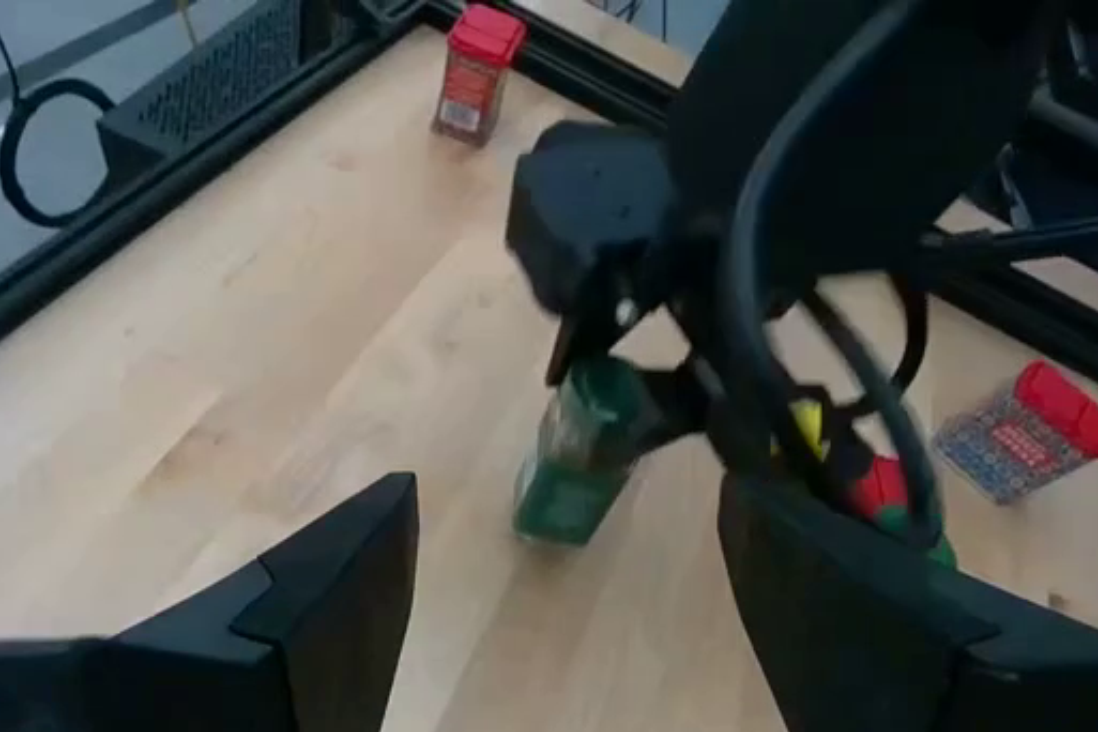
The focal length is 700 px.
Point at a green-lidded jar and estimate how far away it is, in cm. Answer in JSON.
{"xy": [578, 463], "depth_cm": 30.7}
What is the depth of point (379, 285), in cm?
45.5
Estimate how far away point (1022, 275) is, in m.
0.638
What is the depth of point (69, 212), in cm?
132.9
